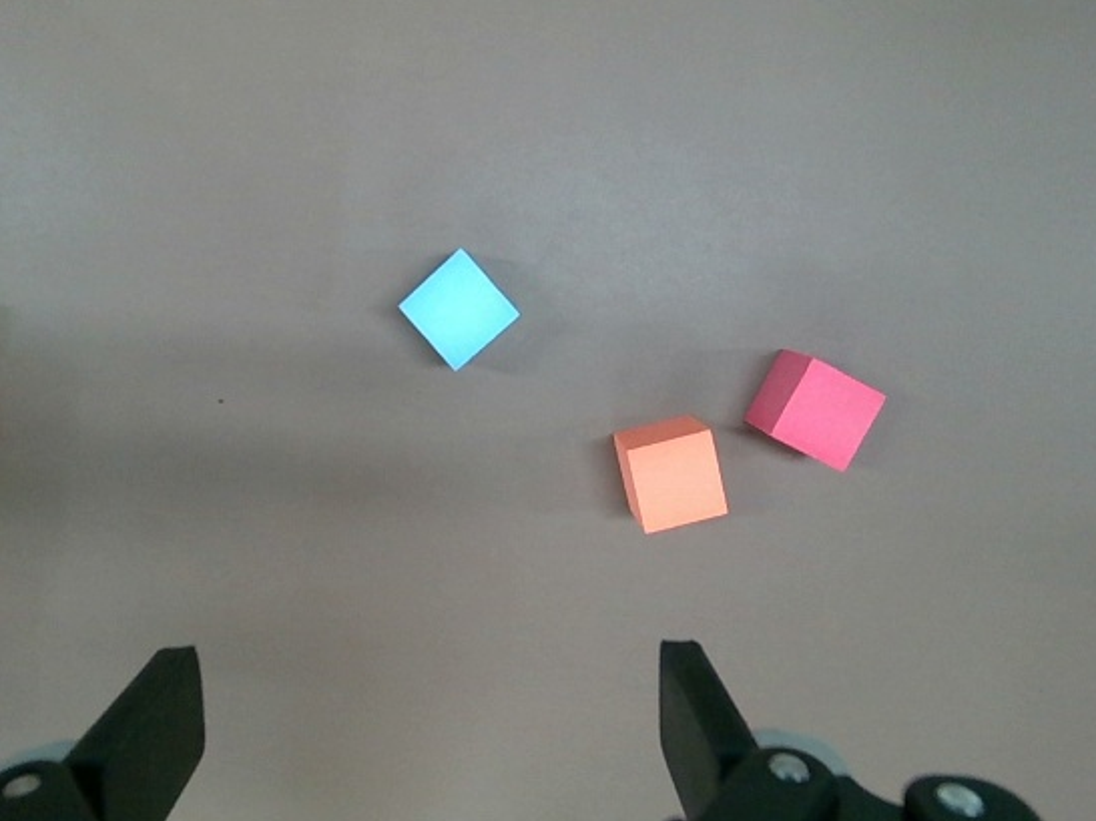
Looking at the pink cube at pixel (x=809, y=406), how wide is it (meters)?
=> 0.077 m
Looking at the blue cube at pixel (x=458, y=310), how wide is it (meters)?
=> 0.059 m
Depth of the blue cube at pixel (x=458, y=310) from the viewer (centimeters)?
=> 52.8 cm
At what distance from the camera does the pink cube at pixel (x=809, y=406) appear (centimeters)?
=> 53.8 cm
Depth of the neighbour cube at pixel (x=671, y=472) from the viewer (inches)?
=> 21.3 in
